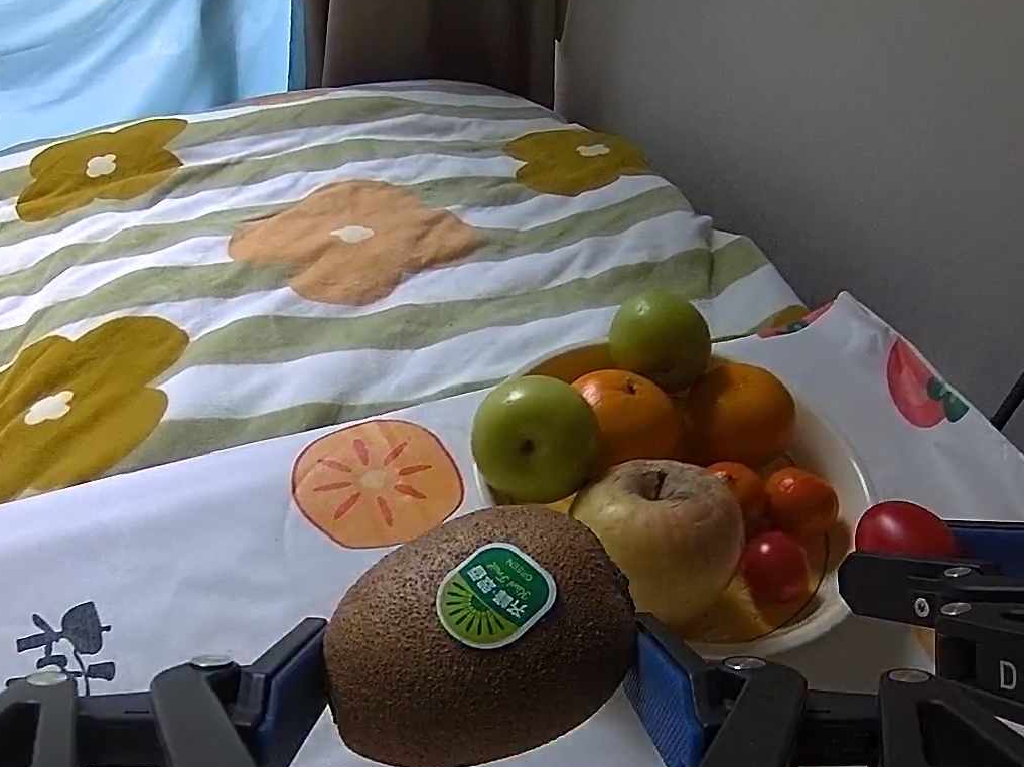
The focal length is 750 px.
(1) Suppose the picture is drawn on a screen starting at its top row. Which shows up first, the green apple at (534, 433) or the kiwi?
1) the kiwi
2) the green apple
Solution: 2)
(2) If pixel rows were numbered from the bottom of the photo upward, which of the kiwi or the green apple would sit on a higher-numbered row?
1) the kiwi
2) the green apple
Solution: 2)
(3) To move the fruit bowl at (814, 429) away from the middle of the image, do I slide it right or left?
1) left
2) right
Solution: 2)
